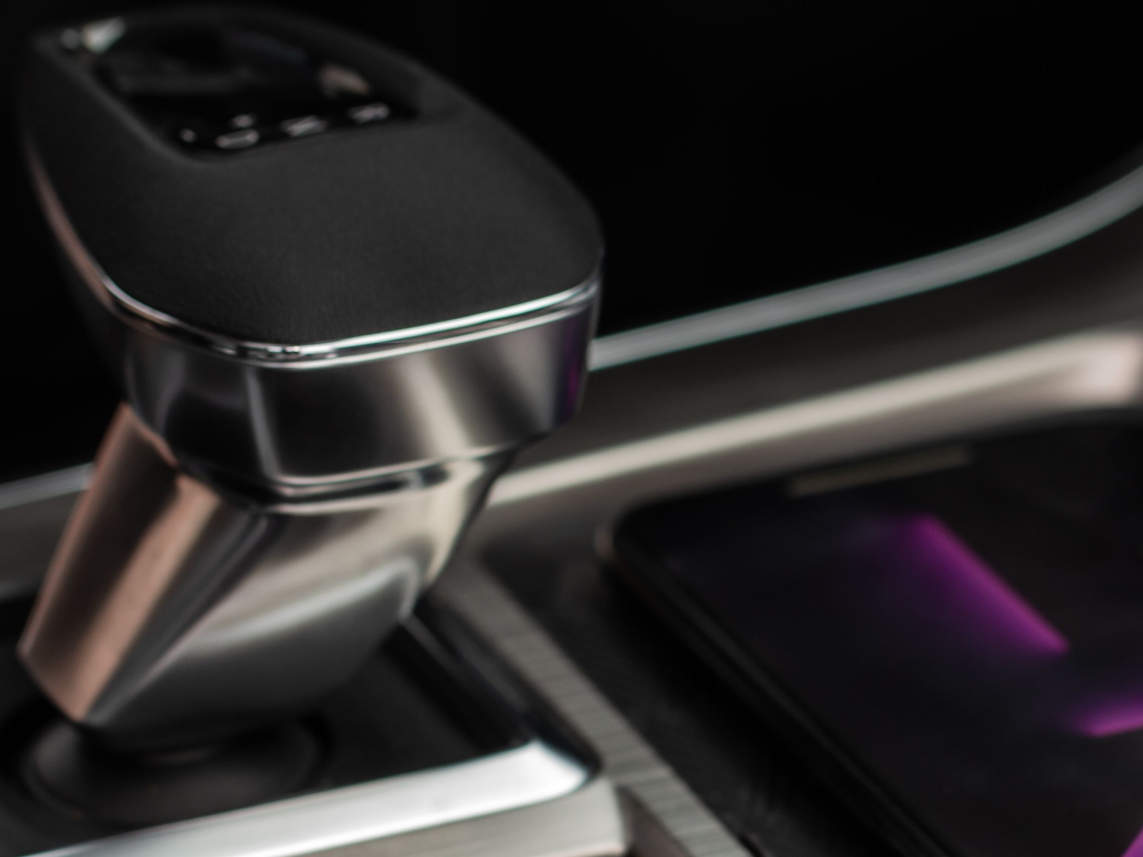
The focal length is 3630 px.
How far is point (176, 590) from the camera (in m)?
0.409
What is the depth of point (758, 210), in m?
0.527
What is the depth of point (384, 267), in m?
0.380
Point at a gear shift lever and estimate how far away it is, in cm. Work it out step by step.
Pixel: (284, 353)
Opposite edges: (212, 740), (334, 29)
Apparent size = √((334 - 212)² + (740 - 29)²) = 721 px
Actual size ≈ 7.8 cm
Depth = focal length × actual size / apparent size = 3630 × 7.8 / 721 = 39.3 cm
